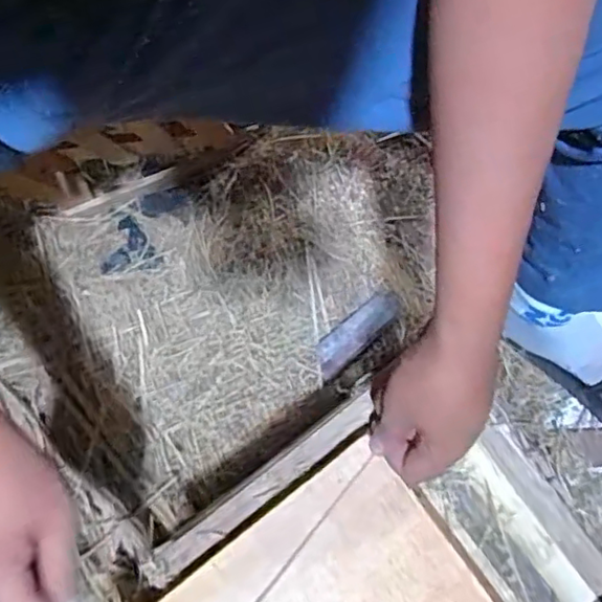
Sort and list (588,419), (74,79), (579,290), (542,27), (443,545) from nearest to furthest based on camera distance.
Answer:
(542,27)
(74,79)
(443,545)
(579,290)
(588,419)

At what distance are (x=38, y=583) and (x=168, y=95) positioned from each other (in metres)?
0.321

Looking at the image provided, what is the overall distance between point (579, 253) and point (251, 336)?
0.387 metres

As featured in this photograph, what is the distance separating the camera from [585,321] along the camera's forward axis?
25.50 inches

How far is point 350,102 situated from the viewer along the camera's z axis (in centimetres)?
40.4

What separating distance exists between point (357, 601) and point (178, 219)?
48.8cm

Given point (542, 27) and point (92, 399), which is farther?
point (92, 399)

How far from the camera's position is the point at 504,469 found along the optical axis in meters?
0.505

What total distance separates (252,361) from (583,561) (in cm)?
39.5

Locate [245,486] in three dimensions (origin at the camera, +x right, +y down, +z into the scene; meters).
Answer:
(-0.039, 0.140, 0.540)

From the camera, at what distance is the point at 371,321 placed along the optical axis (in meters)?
0.709

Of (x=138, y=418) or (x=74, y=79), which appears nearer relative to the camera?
(x=74, y=79)

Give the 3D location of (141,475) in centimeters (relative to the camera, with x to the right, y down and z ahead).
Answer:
(-16.7, 18.3, 77.2)

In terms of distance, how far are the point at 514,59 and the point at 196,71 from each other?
235 mm

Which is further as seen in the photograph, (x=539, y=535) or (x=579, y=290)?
(x=579, y=290)

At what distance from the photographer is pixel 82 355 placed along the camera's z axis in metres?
0.810

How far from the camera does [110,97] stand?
42.7 cm

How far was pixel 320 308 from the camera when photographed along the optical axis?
74.4 centimetres

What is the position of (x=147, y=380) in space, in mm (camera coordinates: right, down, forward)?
(-171, 84, 791)

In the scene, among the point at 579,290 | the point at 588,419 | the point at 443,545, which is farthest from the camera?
the point at 588,419

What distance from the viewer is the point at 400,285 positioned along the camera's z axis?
2.406 feet

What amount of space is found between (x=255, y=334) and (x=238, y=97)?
366mm

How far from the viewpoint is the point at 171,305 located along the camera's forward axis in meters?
0.794
